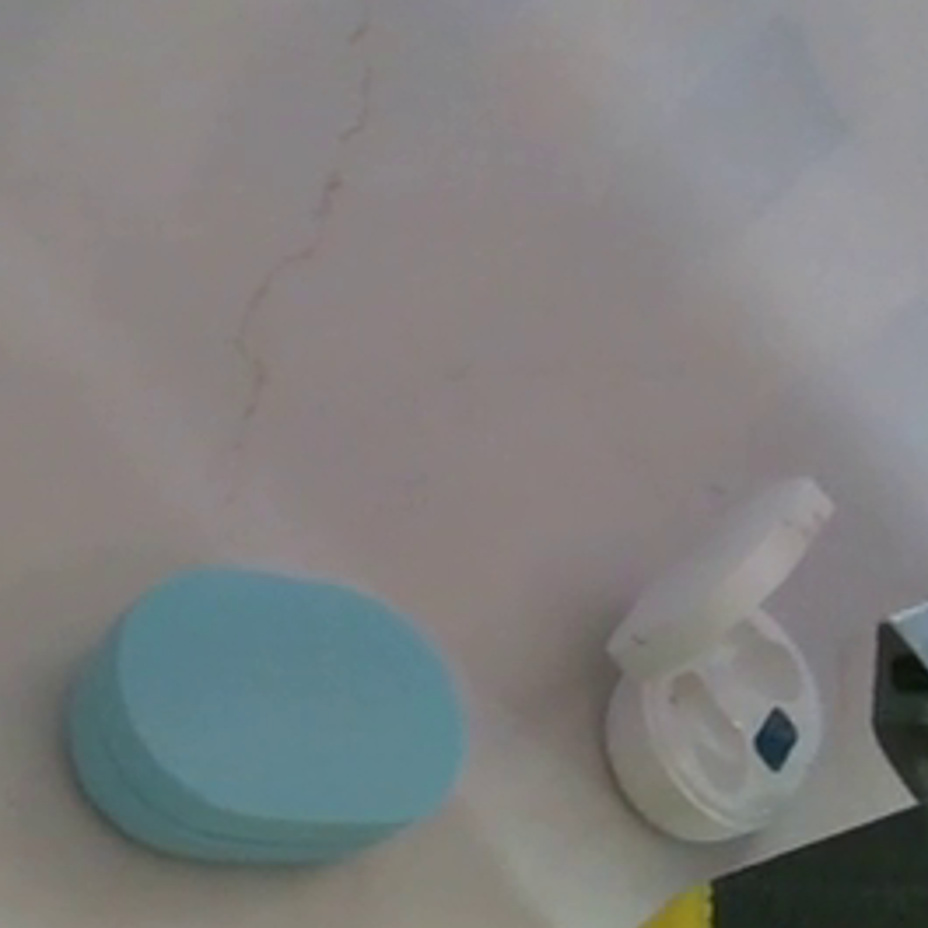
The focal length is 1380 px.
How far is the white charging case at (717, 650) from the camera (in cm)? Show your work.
Real size ≈ 6.0 cm
Opposite edges: (709, 842), (723, 527)
Apparent size = sqrt((723 - 709)^2 + (842 - 527)^2) = 315 px
Depth = focal length * real size / apparent size = 1380 * 6.0 / 315 = 26.3 cm
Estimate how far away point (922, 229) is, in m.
0.49
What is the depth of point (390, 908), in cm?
22.5
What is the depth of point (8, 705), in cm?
20.2
